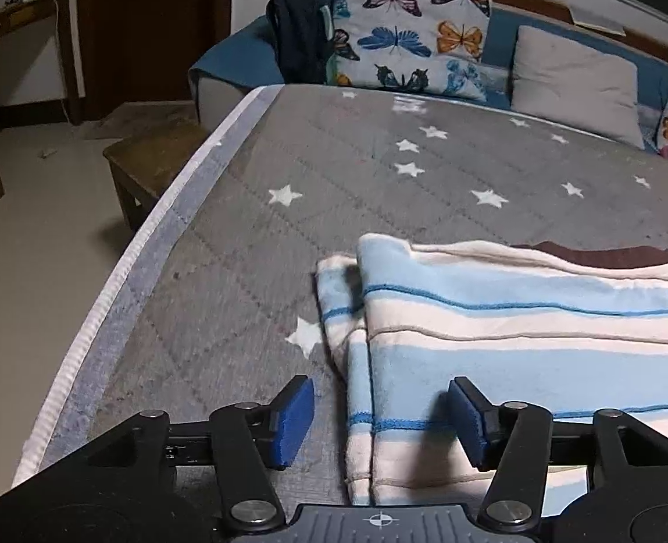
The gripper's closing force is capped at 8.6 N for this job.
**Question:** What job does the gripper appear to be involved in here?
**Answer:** It seems to be folding or handling a piece of fabric.

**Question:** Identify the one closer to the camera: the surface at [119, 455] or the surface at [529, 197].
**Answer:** surface at [119, 455]

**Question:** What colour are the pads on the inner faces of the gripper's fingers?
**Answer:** Dark blue

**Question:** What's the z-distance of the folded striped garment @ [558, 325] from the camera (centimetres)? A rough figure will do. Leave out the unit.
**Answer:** 20

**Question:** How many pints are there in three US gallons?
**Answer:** There are 24 US pints in three US gallons.

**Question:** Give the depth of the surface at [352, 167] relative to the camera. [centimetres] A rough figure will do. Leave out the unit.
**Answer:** 35

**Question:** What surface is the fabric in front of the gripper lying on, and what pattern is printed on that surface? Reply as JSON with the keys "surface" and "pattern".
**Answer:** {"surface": "quilted pad or mat", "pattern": "stars"}

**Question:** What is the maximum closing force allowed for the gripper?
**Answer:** The maximum closing force allowed is 8.6 N.

